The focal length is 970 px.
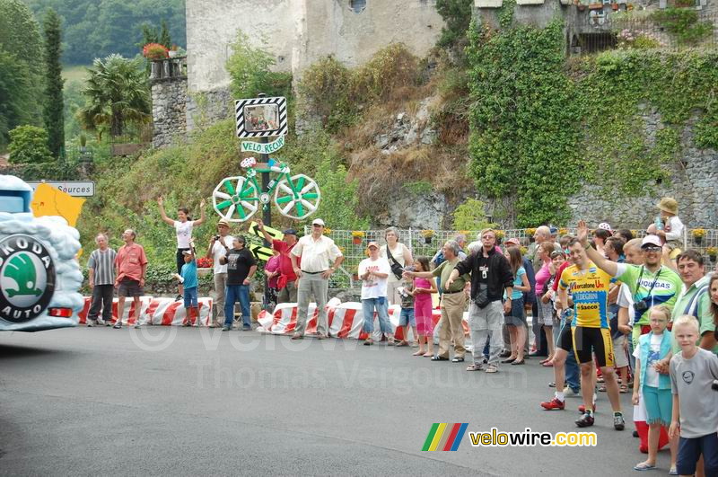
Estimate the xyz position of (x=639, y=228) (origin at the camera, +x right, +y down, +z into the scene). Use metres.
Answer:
(7.78, -0.27, 26.91)

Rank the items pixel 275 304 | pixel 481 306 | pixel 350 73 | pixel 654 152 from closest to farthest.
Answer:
pixel 481 306 < pixel 275 304 < pixel 654 152 < pixel 350 73

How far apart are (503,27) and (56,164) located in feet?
86.0

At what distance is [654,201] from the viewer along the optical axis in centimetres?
2731

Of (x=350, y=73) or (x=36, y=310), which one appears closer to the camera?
(x=36, y=310)

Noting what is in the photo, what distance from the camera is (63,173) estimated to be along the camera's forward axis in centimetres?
4581

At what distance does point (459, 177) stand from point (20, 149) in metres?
28.8

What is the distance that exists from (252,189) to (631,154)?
480 inches

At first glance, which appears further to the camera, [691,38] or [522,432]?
[691,38]

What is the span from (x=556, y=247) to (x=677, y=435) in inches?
267

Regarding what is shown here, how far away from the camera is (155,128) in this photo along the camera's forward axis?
143 ft

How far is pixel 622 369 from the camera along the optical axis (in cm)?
1180

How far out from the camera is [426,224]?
29672 mm

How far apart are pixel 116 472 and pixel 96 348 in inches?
283

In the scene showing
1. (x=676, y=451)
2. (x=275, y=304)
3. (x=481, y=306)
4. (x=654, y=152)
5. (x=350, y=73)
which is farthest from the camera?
(x=350, y=73)

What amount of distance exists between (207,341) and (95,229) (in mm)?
25553

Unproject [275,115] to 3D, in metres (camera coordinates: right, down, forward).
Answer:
(-1.72, -2.55, 20.11)

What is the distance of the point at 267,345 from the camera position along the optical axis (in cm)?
1551

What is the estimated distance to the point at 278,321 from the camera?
17547mm

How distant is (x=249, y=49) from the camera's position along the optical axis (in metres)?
37.8

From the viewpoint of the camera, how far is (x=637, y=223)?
1073 inches

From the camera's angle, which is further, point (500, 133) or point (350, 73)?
point (350, 73)

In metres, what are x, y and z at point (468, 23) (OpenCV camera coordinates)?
(3.62, -7.13, 32.22)
